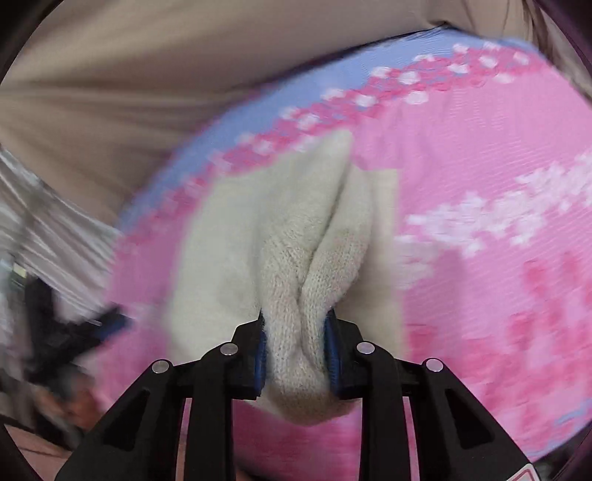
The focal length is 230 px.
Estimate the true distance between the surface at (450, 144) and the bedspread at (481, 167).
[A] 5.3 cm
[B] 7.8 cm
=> A
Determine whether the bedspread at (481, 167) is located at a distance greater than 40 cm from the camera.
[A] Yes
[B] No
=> B
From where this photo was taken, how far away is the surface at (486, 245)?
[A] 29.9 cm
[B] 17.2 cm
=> B
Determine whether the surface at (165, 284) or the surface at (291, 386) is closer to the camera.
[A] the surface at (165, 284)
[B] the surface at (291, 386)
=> B
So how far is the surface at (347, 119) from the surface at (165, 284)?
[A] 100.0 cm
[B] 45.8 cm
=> B
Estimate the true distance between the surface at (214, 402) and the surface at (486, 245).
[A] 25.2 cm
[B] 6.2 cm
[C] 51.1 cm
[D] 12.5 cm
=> A
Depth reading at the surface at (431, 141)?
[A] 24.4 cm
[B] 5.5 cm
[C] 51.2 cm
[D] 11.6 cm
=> A
